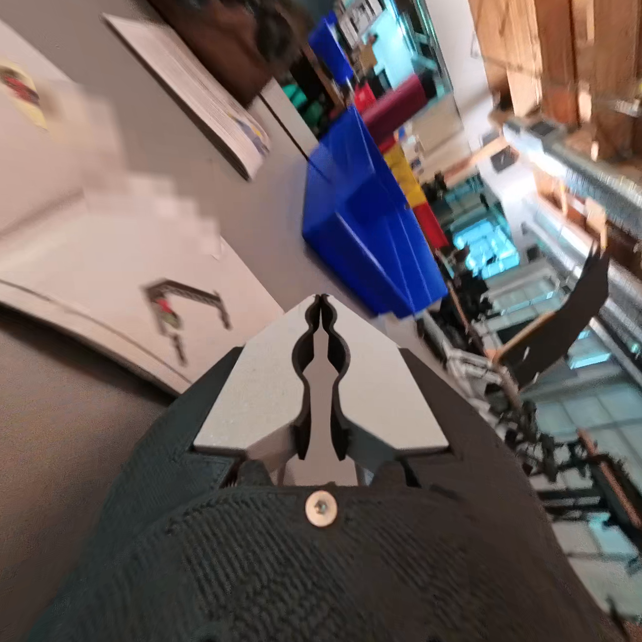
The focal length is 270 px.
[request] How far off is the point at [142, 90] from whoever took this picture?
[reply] 19.4 centimeters.
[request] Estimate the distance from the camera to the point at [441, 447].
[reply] 6.4 centimeters.
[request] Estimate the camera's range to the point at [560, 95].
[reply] 432.7 centimeters.
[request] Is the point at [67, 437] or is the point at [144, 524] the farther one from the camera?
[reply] The point at [67, 437].
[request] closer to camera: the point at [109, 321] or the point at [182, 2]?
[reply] The point at [109, 321].
